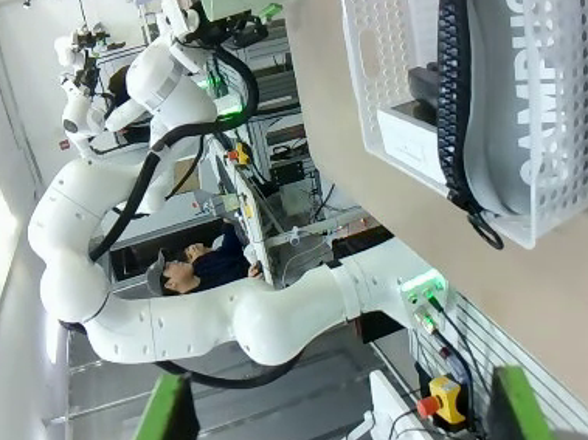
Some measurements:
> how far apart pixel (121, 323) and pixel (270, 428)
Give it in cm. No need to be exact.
299 centimeters.
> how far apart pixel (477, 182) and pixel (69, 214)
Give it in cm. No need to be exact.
71 centimeters.
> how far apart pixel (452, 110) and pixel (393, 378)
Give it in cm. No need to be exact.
106 centimeters.
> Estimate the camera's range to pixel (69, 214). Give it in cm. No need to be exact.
89 centimeters.
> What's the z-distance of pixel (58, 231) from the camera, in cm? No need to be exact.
88 centimeters.
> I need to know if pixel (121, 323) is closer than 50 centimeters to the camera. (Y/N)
N.
